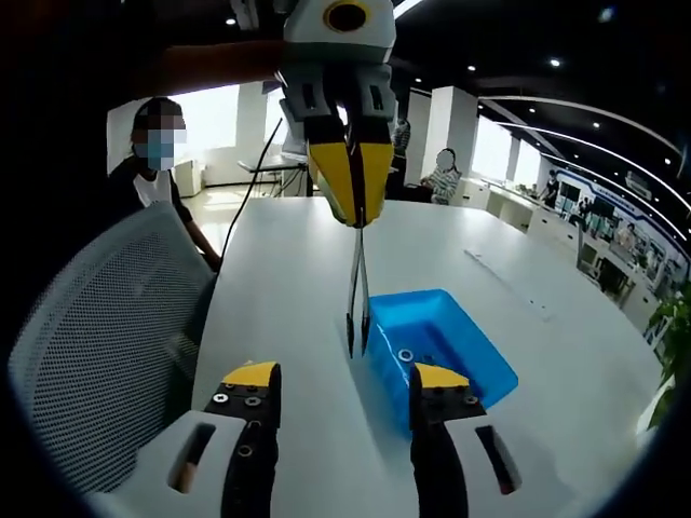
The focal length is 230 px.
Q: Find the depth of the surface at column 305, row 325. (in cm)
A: 28.3
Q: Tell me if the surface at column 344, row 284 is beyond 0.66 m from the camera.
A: no
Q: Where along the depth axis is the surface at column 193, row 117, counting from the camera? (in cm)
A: 303.6
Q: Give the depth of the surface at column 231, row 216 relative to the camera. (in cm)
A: 263.7
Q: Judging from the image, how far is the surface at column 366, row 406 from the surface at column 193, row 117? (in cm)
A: 516.2
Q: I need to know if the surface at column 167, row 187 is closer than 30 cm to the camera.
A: no
